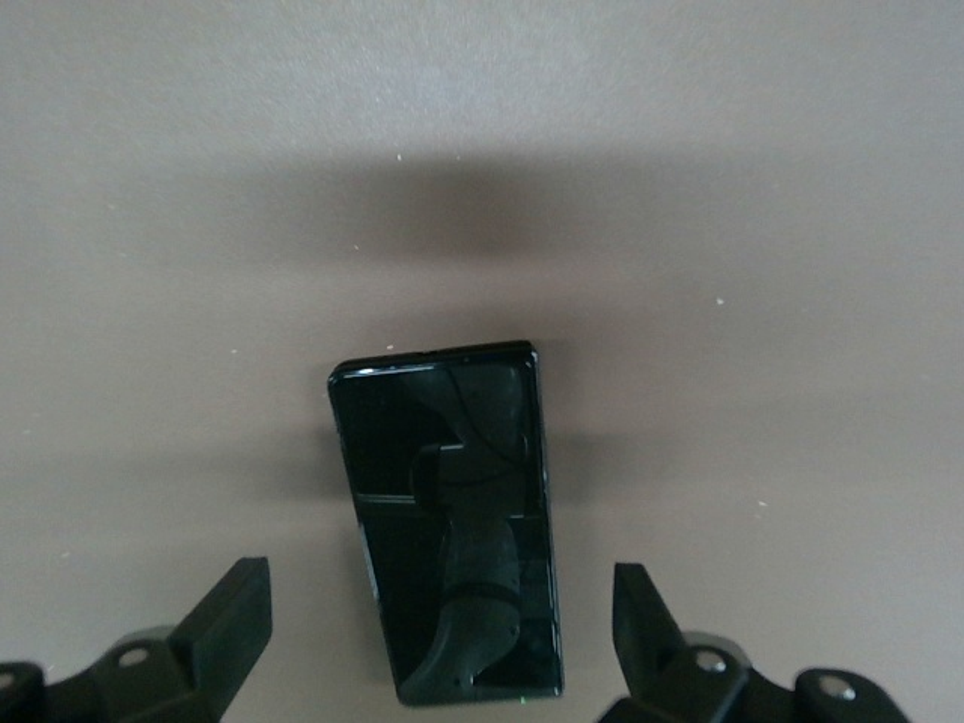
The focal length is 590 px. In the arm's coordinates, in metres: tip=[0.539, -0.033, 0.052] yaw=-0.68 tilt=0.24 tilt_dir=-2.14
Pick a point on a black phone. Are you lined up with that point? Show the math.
Black phone: pixel (440, 428)
Going straight down, the gripper lands at: (450, 489)
Offset right in the picture ~ -0.002 m
Offset up in the picture ~ 0.024 m
Picture right, in the arm's axes = (cos(yaw), sin(yaw)) = (cos(-0.68), sin(-0.68)) = (0.778, -0.629)
Picture up, in the arm's axes = (-sin(yaw), cos(yaw)) = (0.629, 0.778)
Move = offset right * picture right + offset up * picture up = -0.002 * (0.778, -0.629) + 0.024 * (0.629, 0.778) = (0.014, 0.020) m
Target = tip + move = (0.539, -0.033) + (0.014, 0.020) = (0.553, -0.013) m
Length of the move = sqrt(0.014**2 + 0.020**2) = 0.024 m
Lined up (within 0.02 m)? 0.024 >= 0.02, so no
